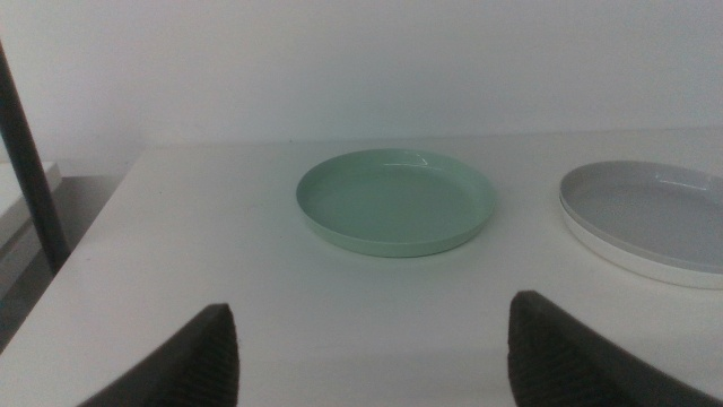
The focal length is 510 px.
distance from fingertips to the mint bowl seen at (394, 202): 0.371 m.
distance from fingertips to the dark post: 0.401 m.
